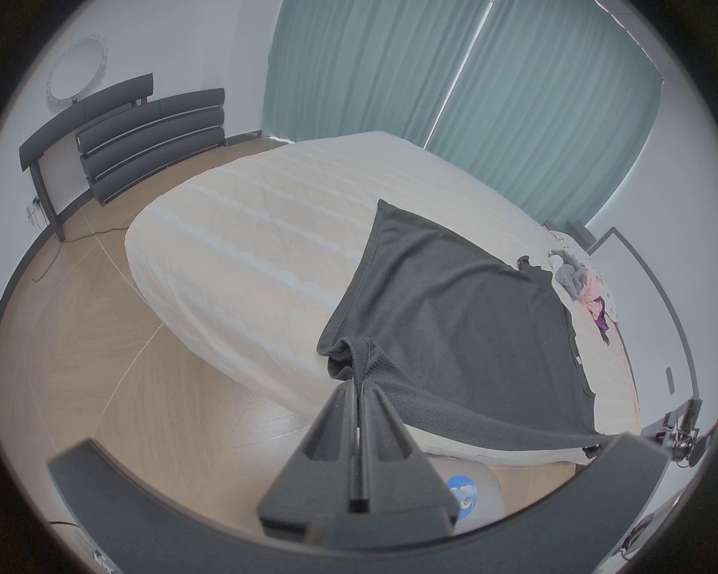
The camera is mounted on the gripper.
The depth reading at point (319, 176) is 0.39 metres.
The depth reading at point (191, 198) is 0.24 metres.
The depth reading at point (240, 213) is 0.25 metres.
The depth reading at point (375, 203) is 0.38 metres.
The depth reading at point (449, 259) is 0.32 metres.
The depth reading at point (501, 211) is 0.74 metres.
